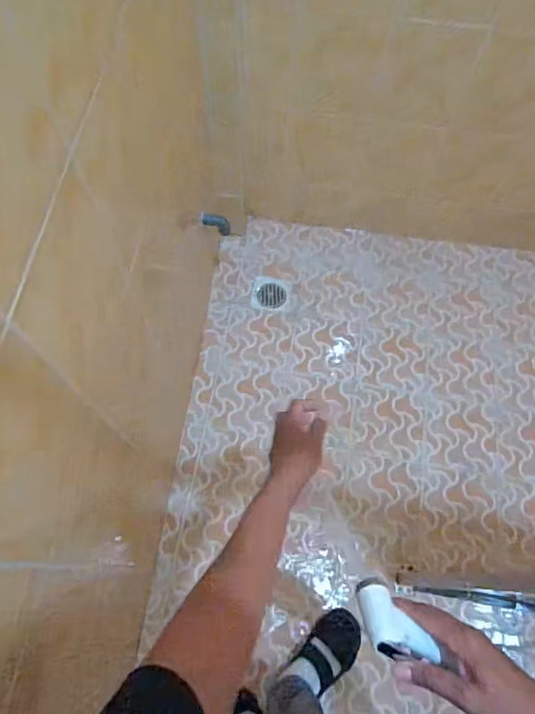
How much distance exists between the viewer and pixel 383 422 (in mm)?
1339

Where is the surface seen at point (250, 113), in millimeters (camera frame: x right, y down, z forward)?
(-42, -594, 1215)

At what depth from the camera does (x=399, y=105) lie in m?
1.178

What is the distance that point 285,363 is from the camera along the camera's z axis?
140.7 centimetres

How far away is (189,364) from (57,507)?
85.7 cm

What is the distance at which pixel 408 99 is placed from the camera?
116.2 centimetres

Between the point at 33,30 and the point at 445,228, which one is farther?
the point at 445,228

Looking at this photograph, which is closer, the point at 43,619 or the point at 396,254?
the point at 43,619

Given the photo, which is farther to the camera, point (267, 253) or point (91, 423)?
point (267, 253)

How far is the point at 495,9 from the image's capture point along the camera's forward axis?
0.954 metres

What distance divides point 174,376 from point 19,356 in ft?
3.123

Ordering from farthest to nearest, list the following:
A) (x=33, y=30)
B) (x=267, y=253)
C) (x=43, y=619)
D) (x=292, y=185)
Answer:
(x=267, y=253), (x=292, y=185), (x=43, y=619), (x=33, y=30)

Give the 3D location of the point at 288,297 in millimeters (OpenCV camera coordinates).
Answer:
(62, -178, 1484)

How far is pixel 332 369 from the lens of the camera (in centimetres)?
139.8

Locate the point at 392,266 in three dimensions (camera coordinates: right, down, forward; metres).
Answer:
(0.384, -0.279, 1.527)

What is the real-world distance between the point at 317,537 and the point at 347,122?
1.028m

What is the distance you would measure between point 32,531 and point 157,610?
72.1 centimetres

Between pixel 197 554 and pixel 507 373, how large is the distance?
97.1 centimetres

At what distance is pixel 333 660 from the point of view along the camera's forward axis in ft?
3.627

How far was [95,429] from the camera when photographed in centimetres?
68.5

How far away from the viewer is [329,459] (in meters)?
1.301

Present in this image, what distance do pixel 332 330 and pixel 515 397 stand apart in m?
0.535

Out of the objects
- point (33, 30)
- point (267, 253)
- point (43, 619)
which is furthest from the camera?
point (267, 253)
